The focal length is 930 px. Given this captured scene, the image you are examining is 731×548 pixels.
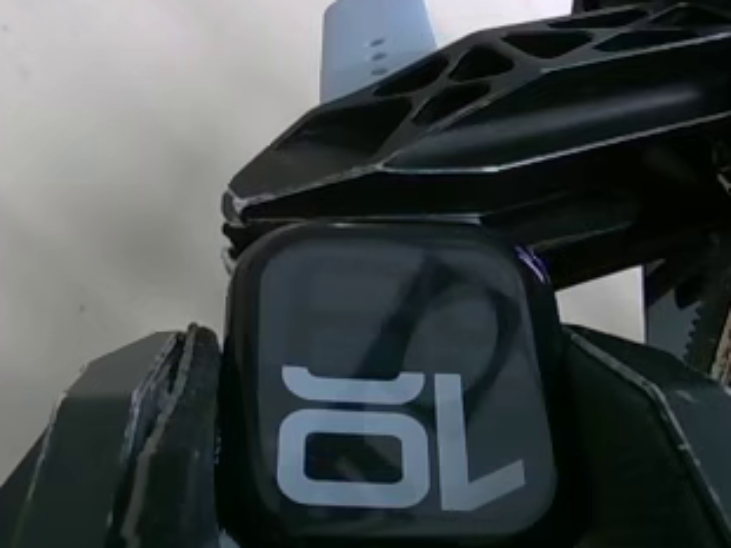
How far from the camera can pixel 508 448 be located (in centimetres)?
8.6

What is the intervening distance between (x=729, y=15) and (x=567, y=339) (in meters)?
0.060

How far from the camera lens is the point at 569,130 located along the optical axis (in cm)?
10.8

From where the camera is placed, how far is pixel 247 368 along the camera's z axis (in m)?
0.089

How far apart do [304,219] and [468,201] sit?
1.9 centimetres

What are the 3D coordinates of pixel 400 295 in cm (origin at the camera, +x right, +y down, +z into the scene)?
(0.3, 0.2, 9.4)

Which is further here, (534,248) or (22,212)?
(22,212)

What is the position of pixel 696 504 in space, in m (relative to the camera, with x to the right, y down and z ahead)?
(0.023, 0.016, 0.066)

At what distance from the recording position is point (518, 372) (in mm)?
91

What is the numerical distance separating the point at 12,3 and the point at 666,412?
15.6 centimetres

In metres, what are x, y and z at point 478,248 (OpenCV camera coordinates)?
(0.012, -0.003, 0.099)

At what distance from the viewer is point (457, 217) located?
4.16 inches

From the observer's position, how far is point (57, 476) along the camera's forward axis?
67 mm

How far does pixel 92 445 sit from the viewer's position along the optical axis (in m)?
0.071

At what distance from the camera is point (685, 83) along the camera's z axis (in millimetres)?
120

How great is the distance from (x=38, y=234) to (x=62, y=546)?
0.112m

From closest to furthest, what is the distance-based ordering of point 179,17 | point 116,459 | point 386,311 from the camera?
point 116,459 < point 386,311 < point 179,17

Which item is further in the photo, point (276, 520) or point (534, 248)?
point (534, 248)

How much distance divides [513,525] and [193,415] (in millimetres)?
30

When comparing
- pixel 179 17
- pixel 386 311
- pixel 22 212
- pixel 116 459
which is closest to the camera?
pixel 116 459

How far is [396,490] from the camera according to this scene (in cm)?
8.2

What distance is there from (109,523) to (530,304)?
4.9 cm
